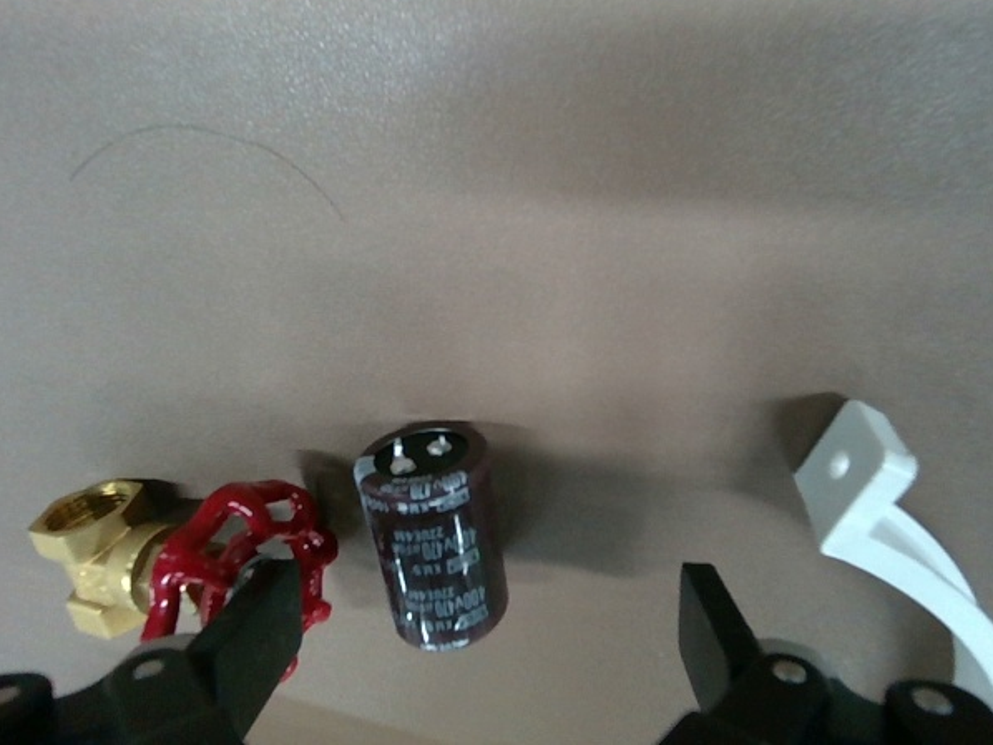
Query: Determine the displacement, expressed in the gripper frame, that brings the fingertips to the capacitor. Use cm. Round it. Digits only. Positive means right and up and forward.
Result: (-1, 3, -3)
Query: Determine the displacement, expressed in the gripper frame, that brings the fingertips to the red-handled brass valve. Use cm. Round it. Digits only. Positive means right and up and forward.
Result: (-6, 2, -3)
